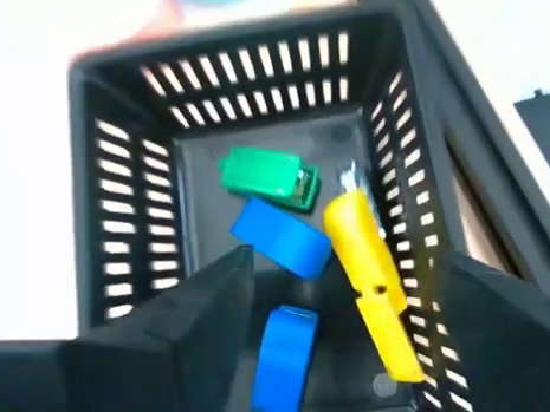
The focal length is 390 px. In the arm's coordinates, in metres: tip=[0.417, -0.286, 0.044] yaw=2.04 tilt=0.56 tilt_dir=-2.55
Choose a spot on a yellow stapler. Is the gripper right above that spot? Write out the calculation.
Yellow stapler: at (370, 281)
Where the gripper would land: (347, 266)
Gap right in the image ≈ 0.008 m
Gap up in the image ≈ -0.006 m
Image right, in the arm's axes = (cos(yaw), sin(yaw)) = (cos(2.04), sin(2.04)) = (-0.452, 0.892)
Image up, in the arm's axes = (-sin(yaw), cos(yaw)) = (-0.892, -0.452)
Move = gap right * image right + gap up * image up = 0.008 * (-0.452, 0.892) + (-0.006) * (-0.892, -0.452) = (0.002, 0.010) m
Goal = tip + move = (0.417, -0.286) + (0.002, 0.010) = (0.419, -0.276) m
Length of the move = sqrt(0.002^2 + 0.010^2) = 0.010 m
Lined up (within 0.02 m)? 0.010 < 0.02, so yes
